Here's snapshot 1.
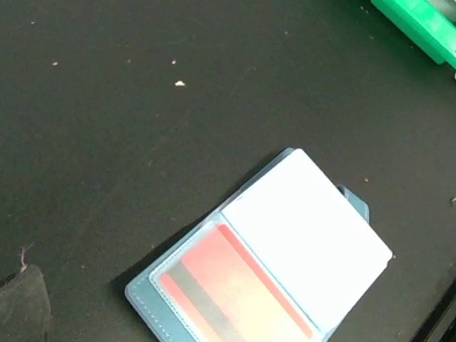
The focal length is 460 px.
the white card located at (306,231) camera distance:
0.28 meters
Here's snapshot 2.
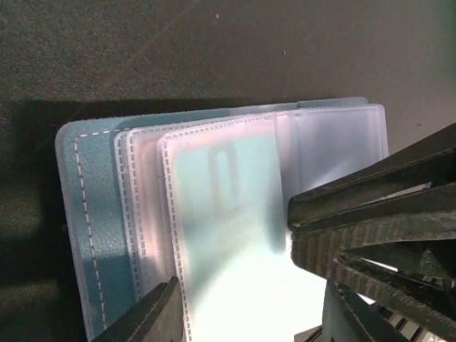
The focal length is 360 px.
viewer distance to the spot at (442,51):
0.30 meters
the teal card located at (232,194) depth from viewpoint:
0.11 meters
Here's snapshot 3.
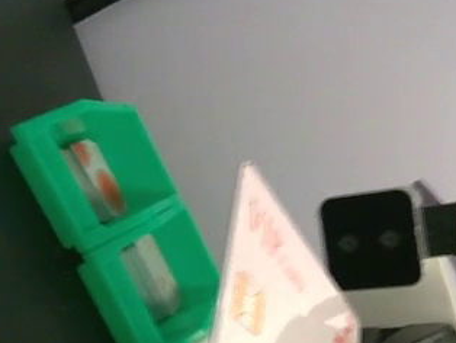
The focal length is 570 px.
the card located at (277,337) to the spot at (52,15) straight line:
0.75 meters
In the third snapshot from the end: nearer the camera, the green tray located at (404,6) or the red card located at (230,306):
the red card
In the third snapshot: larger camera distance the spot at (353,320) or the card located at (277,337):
the spot at (353,320)
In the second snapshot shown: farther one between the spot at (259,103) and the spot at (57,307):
the spot at (259,103)
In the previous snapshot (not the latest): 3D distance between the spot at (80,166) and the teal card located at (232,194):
0.05 meters
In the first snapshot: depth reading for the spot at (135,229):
0.26 meters
